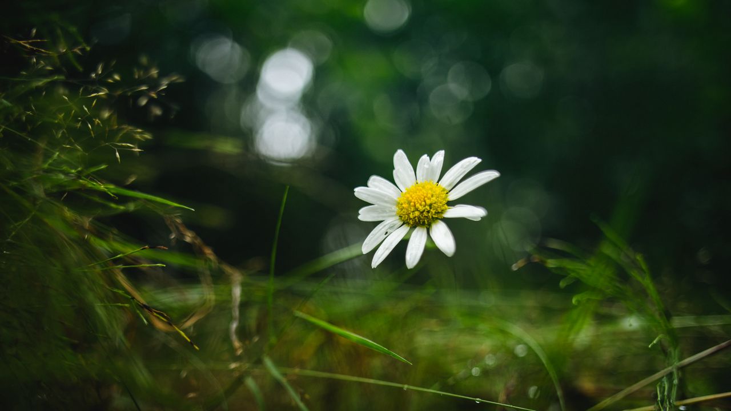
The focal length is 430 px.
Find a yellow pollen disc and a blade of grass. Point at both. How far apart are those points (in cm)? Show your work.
Yellow pollen disc: at (422, 204), depth ≈ 11.8 cm
Blade of grass: at (271, 268), depth ≈ 11.0 cm
Offset in the image plane ≈ 4.2 cm
Depth offset = 11.8 - 11.0 = 0.8 cm
Distance = sqrt(offset in the image plane^2 + depth offset^2) = sqrt(4.2^2 + 0.8^2) = 4.3 cm
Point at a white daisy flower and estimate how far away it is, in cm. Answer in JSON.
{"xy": [418, 204], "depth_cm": 11.8}
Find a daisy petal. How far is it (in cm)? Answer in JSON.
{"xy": [473, 182], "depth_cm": 11.3}
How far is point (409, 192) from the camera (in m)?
0.12
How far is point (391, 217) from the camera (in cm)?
12.2
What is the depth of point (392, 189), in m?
0.12
